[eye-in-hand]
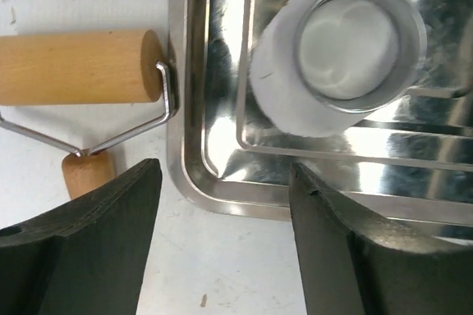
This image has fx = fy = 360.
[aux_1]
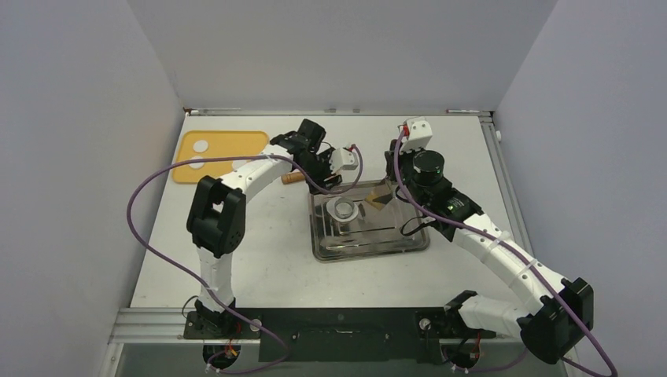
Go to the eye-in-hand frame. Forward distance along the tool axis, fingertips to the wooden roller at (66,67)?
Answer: 2.3 inches forward.
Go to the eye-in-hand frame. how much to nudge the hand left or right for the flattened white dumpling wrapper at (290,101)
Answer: Estimate: 1.5 inches to the right.
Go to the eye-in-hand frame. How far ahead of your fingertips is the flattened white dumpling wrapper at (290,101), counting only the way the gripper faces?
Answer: Estimated 2.6 inches.
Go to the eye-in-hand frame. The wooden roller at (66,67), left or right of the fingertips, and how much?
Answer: Best guess: 3.3 inches to the left.
